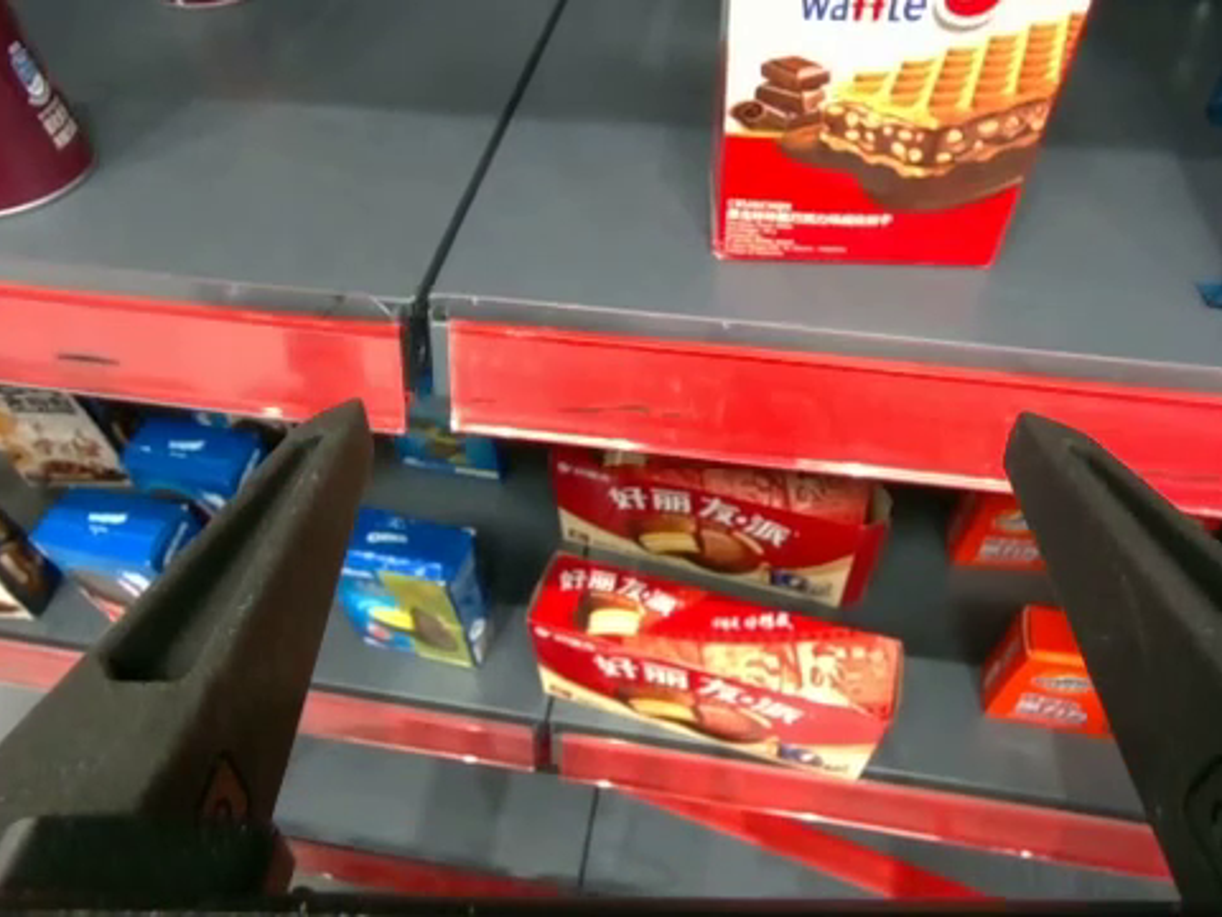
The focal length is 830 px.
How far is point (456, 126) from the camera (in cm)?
36.2
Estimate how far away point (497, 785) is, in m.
0.929
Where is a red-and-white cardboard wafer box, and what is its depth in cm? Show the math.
Position in the image: (772, 683)
Opposite edges: (531, 621), (893, 715)
Apparent span = sqrt((893 - 531)**2 + (715 - 621)**2) = 374 px
Physical span ~ 23.3 cm
Depth = focal length * physical span / apparent span = 830 * 23.3 / 374 = 51.7 cm
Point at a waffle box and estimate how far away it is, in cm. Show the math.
Position in the image: (889, 92)
Opposite edges: (722, 123), (1043, 134)
Apparent span = sqrt((1043 - 722)**2 + (134 - 123)**2) = 321 px
Physical span ~ 9.8 cm
Depth = focal length * physical span / apparent span = 830 * 9.8 / 321 = 25.3 cm
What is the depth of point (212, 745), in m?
0.075
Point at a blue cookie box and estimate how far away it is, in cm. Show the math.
Position in the image: (189, 459)
Opposite edges: (180, 494), (202, 427)
Apparent span = sqrt((202 - 180)**2 + (494 - 427)**2) = 71 px
Physical span ~ 5.3 cm
Depth = focal length * physical span / apparent span = 830 * 5.3 / 71 = 62.0 cm
